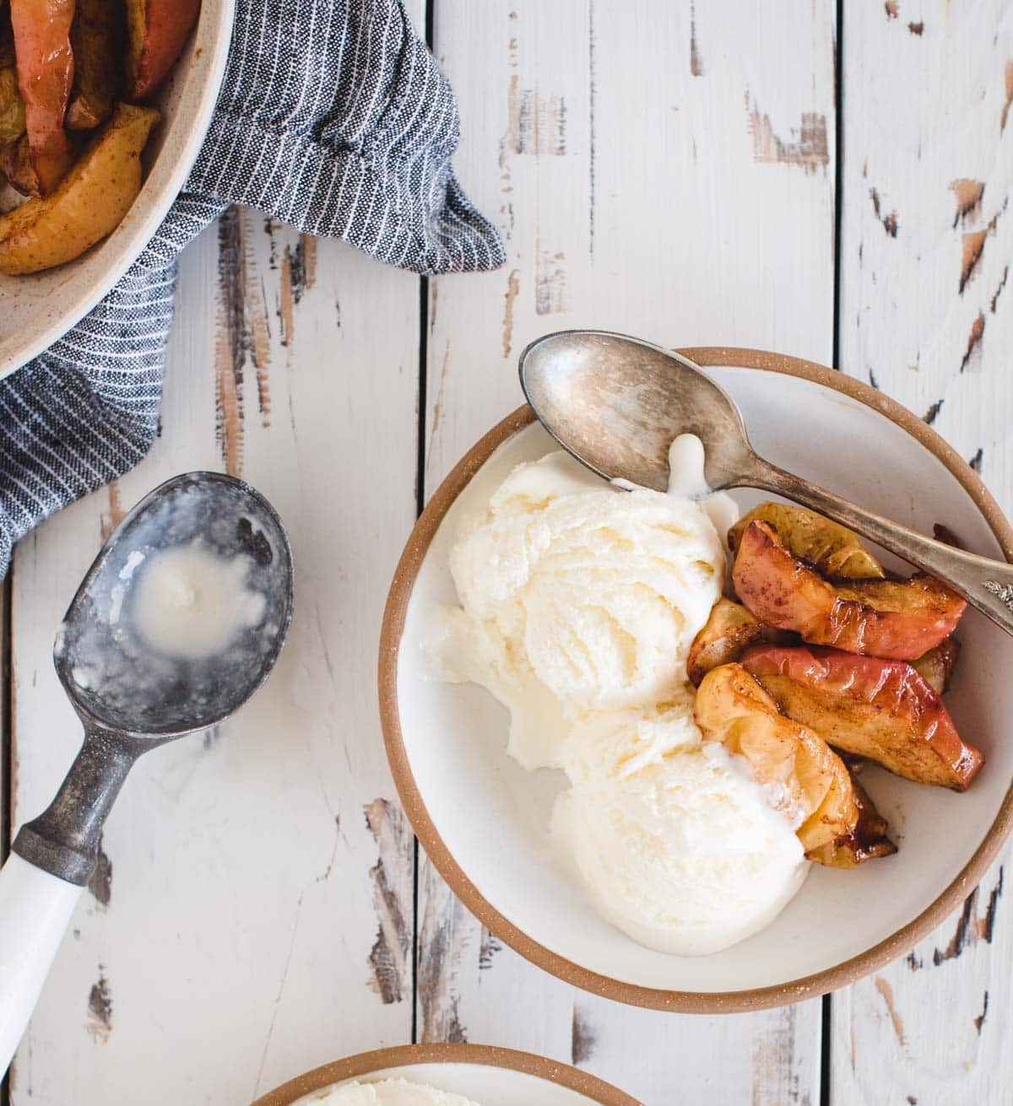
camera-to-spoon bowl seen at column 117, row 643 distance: 434 mm
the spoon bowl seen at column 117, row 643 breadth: 54 mm
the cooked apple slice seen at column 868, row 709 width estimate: 25 mm
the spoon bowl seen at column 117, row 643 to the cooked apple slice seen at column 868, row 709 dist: 194 mm
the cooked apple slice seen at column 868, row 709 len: 63 mm
